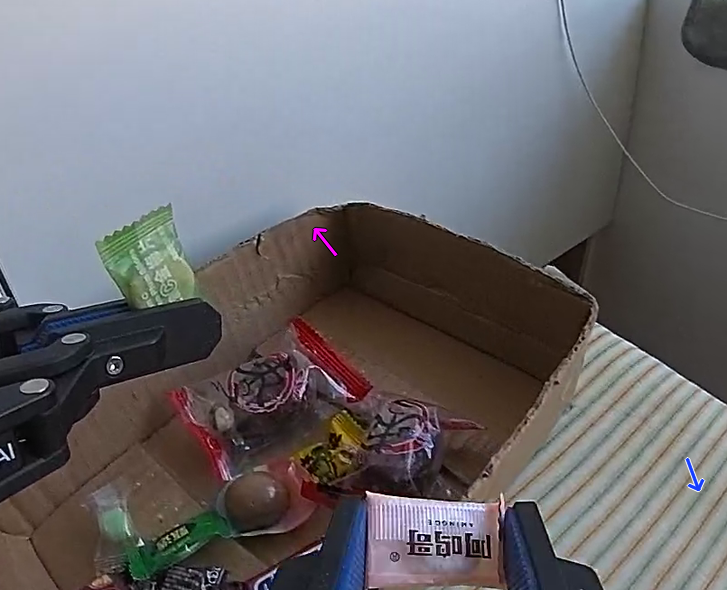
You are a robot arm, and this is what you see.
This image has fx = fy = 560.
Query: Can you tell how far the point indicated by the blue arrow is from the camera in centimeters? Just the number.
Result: 21.3
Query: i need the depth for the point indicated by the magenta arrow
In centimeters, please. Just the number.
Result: 31.6
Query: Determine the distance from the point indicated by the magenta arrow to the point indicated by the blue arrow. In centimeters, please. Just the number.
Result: 24.4
